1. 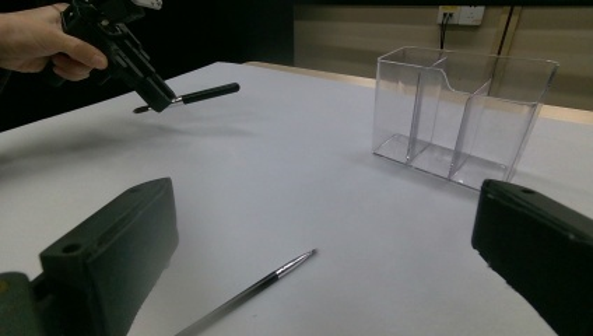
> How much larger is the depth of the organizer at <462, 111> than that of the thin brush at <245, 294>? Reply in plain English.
4.5 centimetres behind.
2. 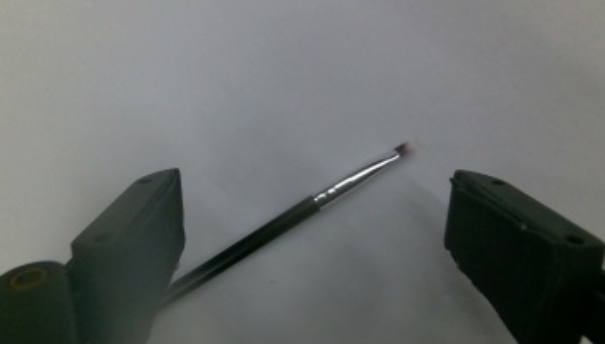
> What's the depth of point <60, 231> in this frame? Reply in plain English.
Roughly 13.3 centimetres from the viewpoint.
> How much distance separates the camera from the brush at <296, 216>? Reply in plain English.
12.4 centimetres from the camera.
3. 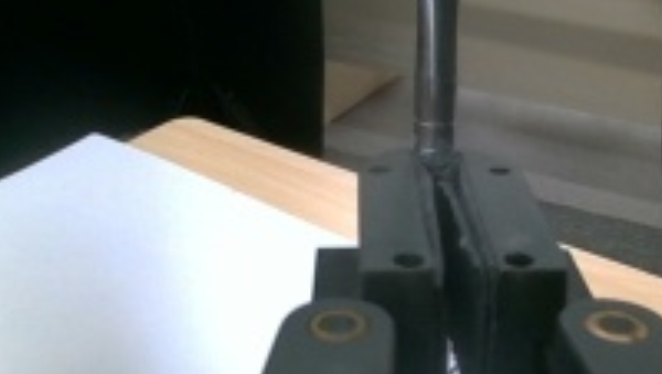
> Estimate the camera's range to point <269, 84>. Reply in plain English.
It's roughly 153.4 centimetres from the lens.
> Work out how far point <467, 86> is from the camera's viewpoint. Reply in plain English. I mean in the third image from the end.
28.6 centimetres or so.
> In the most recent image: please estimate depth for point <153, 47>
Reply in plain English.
It's roughly 147.2 centimetres from the lens.
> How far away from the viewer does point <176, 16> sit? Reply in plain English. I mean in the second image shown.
Roughly 13.6 centimetres from the viewpoint.
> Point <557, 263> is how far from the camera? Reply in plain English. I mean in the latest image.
About 7.7 centimetres from the camera.
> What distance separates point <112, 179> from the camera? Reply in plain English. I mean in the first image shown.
Roughly 32.4 centimetres.
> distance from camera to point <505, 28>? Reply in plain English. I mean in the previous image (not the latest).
12.5 centimetres.
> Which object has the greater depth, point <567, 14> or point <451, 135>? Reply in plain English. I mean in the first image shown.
Point <567, 14> is farther.
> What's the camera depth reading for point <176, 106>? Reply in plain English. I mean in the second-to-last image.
13.3 centimetres.
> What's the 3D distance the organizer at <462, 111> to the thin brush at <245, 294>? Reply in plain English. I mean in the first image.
approx 21.5 centimetres
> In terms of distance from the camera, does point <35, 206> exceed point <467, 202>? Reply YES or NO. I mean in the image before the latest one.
YES
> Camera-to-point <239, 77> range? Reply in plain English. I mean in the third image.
Point <239, 77> sits about 157.8 centimetres away.
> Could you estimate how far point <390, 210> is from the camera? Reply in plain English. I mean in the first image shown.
It's 25.5 centimetres away.
